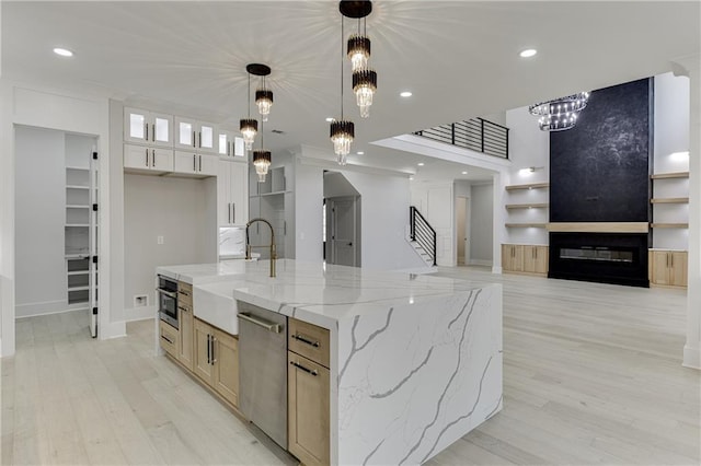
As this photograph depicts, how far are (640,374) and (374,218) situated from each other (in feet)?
21.2

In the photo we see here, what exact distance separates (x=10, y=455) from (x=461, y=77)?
455 cm

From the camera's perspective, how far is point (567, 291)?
296 inches

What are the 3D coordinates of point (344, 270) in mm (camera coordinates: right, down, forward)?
(-54, 339, 3324)

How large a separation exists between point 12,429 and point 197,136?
3726mm

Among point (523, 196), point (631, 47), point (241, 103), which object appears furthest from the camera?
point (523, 196)

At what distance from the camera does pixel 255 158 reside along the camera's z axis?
157 inches

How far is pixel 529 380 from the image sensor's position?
10.3 ft

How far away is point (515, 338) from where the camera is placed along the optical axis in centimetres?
427

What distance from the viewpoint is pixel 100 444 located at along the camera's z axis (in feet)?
7.20

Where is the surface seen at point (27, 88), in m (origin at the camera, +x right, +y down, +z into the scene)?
(-3.35, -1.51, 3.85)

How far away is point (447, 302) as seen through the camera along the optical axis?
2.17m

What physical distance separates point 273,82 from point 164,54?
3.51ft

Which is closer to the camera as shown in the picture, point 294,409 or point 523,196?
point 294,409

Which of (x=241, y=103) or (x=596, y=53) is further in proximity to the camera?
(x=241, y=103)

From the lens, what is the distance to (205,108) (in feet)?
15.7

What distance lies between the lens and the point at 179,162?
192 inches

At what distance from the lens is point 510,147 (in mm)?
10625

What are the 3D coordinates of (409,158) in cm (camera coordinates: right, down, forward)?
(131, -168, 830)

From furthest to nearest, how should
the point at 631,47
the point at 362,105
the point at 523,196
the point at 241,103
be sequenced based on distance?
1. the point at 523,196
2. the point at 241,103
3. the point at 631,47
4. the point at 362,105

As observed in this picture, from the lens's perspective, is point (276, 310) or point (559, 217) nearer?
point (276, 310)

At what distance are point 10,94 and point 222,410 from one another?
386 centimetres

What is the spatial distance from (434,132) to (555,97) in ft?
12.8
